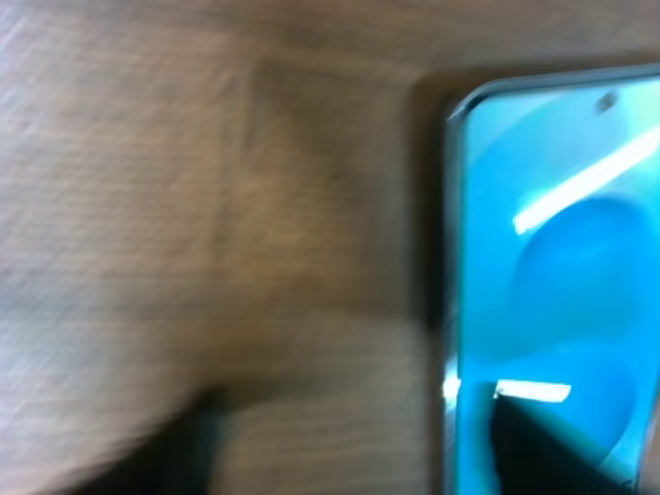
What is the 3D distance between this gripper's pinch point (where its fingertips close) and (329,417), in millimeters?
19

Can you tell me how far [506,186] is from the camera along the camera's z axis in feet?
0.302

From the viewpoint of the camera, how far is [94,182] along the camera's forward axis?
0.081 meters

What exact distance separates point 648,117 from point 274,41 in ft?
0.266

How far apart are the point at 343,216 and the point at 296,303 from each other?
22 millimetres

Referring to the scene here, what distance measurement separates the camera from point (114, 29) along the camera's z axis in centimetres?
7.3

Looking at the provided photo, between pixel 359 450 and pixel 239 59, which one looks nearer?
pixel 239 59

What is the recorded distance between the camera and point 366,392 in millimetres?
112

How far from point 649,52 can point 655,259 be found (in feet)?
0.164

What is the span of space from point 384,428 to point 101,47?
4.13 inches

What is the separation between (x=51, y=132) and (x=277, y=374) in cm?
6.5

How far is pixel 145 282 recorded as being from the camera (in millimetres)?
89

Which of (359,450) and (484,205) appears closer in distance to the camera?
(484,205)

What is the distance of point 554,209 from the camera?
0.096 meters

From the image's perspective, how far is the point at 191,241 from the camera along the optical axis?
0.088 meters

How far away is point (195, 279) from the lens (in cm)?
9.1

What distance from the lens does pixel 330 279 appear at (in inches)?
3.86

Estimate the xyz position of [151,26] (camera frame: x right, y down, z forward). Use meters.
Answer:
(-0.029, -0.036, 0.074)

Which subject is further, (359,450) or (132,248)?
(359,450)

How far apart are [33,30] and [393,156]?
64 millimetres

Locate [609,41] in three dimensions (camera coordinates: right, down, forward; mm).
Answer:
(62, -45, 94)

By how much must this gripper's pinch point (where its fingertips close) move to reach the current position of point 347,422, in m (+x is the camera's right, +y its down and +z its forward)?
(0.000, 0.011, 0.019)

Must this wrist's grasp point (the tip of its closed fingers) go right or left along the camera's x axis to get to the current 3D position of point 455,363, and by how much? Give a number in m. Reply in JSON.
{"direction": "right", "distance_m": 0.026}

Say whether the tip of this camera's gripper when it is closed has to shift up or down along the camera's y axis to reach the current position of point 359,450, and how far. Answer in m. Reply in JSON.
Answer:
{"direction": "down", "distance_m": 0.020}

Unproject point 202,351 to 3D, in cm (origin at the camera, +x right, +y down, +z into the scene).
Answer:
(-2.7, 2.2, 9.7)
